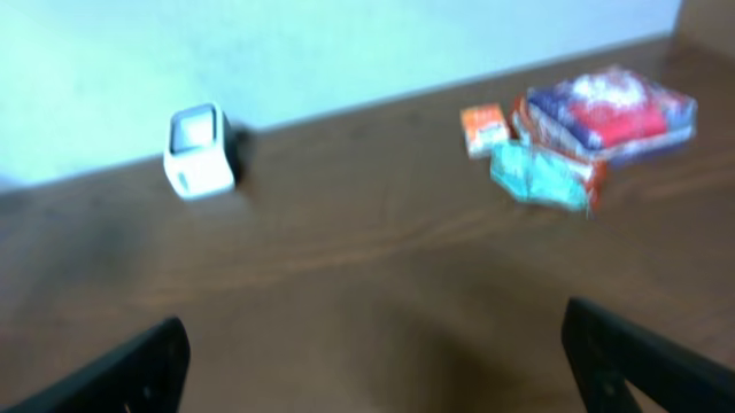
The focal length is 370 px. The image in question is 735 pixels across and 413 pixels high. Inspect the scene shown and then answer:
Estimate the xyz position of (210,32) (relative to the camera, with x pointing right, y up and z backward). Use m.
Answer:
(-0.227, 0.256, -0.549)

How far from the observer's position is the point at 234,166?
0.552 metres

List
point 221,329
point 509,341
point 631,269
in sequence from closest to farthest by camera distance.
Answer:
point 509,341 < point 631,269 < point 221,329

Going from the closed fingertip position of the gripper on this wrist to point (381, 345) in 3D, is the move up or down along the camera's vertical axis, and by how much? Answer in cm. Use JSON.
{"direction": "down", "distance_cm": 8.6}

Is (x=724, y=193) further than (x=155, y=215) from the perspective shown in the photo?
No

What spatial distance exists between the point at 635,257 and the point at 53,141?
850mm

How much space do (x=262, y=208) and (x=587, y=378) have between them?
0.451 m

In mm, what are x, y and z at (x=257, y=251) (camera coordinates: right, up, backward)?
(-124, -55, -434)

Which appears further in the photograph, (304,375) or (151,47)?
(151,47)

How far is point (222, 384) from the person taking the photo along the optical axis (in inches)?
12.67

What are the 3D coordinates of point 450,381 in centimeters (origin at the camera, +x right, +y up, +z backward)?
(6.7, -13.6, -28.6)

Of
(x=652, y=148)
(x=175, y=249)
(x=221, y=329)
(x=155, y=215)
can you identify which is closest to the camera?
(x=221, y=329)

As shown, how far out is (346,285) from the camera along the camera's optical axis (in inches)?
14.77

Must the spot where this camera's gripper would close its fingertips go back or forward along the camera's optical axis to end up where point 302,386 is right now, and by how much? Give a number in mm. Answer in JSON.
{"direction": "forward", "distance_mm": 212}

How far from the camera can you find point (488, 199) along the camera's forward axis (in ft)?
1.393

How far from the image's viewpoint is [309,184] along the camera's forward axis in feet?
1.681

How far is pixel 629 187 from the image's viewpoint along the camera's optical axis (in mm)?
397

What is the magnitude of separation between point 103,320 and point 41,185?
441 mm

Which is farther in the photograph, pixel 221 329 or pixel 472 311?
pixel 221 329

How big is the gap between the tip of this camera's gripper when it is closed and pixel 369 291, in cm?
27.3

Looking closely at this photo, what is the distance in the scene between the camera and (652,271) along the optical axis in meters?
0.320

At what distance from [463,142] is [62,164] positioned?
2.284 ft

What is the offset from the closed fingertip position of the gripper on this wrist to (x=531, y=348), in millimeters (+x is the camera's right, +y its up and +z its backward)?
(132, -78, -198)

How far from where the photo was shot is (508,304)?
12.79 inches

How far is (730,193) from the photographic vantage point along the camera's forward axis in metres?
0.365

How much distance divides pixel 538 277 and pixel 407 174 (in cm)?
20.8

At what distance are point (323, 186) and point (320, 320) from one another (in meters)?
0.203
